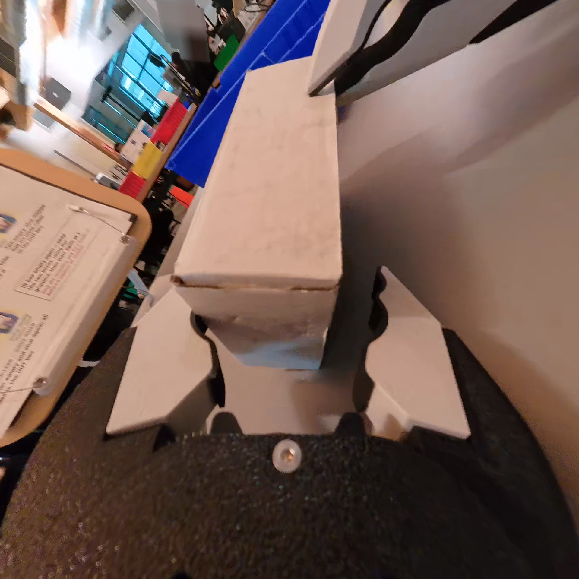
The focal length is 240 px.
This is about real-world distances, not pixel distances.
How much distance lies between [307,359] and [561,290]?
0.369ft

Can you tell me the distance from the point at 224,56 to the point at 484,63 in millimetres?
3664

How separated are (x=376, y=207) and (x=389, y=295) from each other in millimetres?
109

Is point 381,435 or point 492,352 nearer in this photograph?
point 381,435

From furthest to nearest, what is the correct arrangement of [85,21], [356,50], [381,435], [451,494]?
1. [85,21]
2. [356,50]
3. [381,435]
4. [451,494]

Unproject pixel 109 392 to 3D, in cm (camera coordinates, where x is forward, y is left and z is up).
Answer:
(6.6, 4.9, -2.8)

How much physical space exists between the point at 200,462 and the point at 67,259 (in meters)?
0.390

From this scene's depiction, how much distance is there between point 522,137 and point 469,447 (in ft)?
0.555

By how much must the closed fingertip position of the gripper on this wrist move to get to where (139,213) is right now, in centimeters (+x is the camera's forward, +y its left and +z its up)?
(21.6, 22.8, 10.0)

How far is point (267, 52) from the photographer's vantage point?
0.398 metres

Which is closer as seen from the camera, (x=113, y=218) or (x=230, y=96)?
(x=230, y=96)

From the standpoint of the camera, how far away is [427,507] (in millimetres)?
43

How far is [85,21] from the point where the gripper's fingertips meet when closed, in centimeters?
813.4

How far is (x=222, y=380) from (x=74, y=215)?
400 mm

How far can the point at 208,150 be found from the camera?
1.188ft

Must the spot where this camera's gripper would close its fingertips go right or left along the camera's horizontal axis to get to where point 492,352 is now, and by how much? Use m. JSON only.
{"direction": "right", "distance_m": 0.087}

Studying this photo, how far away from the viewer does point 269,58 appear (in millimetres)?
401

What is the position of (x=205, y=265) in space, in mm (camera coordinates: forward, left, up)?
(73, 25, 7)

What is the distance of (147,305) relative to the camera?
0.479m

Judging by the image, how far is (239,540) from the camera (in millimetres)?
40

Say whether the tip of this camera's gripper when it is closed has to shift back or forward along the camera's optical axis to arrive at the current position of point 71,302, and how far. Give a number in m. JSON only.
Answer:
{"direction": "forward", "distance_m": 0.152}

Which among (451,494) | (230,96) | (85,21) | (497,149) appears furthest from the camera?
(85,21)

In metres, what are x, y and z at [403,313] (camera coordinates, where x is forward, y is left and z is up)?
(0.095, -0.045, -0.010)

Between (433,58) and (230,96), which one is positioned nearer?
(433,58)

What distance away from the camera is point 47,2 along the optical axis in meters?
3.912

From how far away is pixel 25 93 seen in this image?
4137mm

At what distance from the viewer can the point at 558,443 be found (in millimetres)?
83
